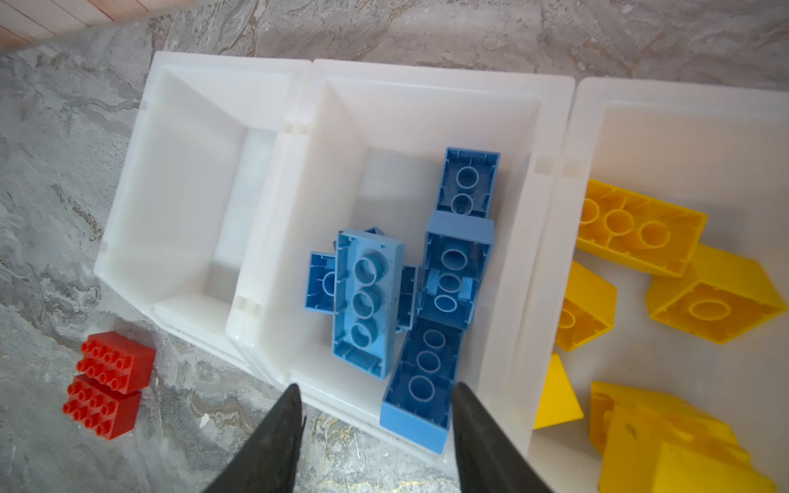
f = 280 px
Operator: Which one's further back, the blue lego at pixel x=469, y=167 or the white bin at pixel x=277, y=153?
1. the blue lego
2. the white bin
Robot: 1. the blue lego
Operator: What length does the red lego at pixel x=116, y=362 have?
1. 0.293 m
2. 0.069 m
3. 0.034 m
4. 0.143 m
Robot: 2. 0.069 m
